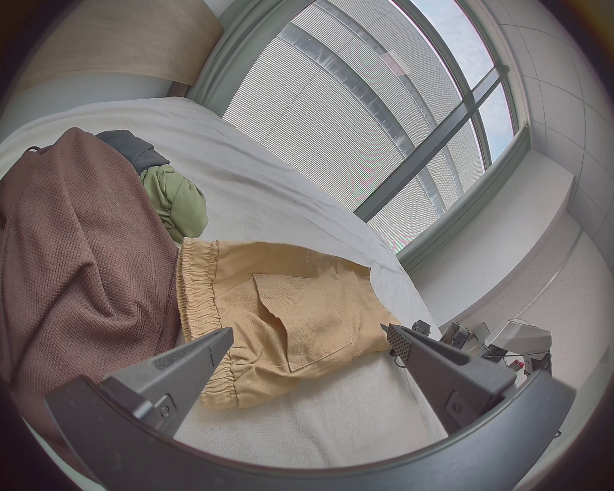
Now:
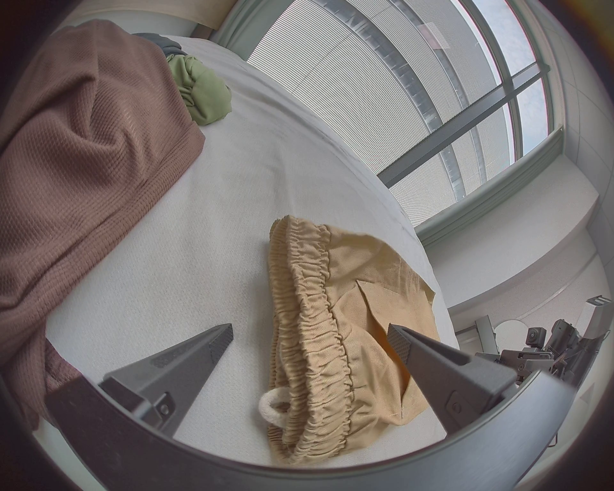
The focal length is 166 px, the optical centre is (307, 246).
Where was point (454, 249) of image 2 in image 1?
[439, 267]
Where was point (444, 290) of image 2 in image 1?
[436, 307]
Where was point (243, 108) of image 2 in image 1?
[218, 203]
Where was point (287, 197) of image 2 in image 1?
hidden
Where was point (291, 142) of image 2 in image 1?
[264, 227]
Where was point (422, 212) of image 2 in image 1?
[402, 238]
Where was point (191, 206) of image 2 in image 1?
hidden
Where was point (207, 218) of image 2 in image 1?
hidden
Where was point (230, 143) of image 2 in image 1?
hidden
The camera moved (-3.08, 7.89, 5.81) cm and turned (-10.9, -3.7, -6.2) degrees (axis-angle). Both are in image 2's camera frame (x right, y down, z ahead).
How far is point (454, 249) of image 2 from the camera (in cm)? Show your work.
Same point in image 1: (439, 267)
Lens distortion: too large to triangulate
Estimated depth ≈ 148.9 cm
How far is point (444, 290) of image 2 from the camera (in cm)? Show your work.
Same point in image 1: (436, 307)
Lens distortion: too large to triangulate
Estimated depth ≈ 146.8 cm
